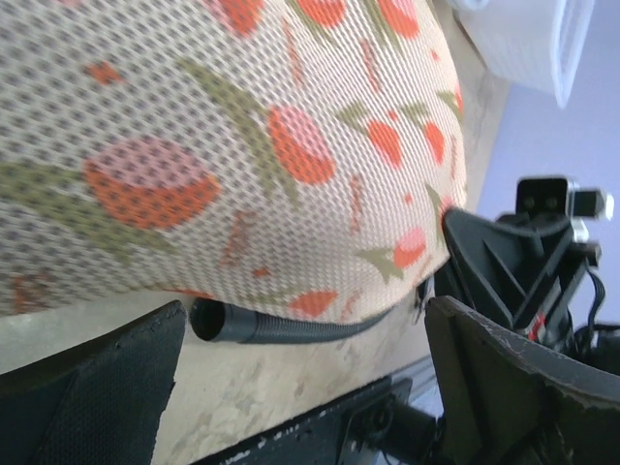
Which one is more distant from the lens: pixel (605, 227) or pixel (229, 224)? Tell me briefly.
Between pixel (605, 227) and pixel (229, 224), the one lying at greater depth is pixel (605, 227).
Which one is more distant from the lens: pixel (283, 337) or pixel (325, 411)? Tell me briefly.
Between pixel (283, 337) and pixel (325, 411), the one lying at greater depth is pixel (325, 411).
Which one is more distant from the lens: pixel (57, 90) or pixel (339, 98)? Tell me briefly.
Between pixel (57, 90) and pixel (339, 98), the one lying at greater depth is pixel (339, 98).
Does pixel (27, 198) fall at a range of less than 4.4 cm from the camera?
No.
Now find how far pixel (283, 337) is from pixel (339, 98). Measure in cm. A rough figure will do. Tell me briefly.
As the crow flies, pixel (339, 98) to pixel (283, 337) is 16 cm.
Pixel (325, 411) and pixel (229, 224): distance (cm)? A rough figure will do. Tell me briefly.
The real-world distance between pixel (325, 411) and pixel (229, 224) is approximately 31 cm.
